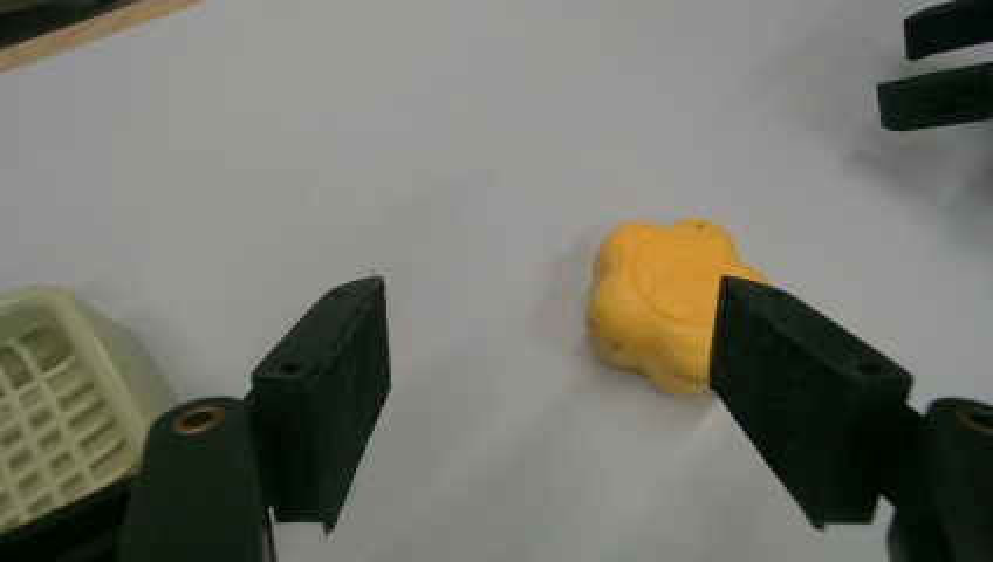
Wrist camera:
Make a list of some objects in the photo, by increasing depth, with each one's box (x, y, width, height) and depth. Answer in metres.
- yellow flower-shaped object: [588, 218, 180, 178], 0.164 m
- pale green plastic basket: [0, 288, 176, 244], 0.168 m

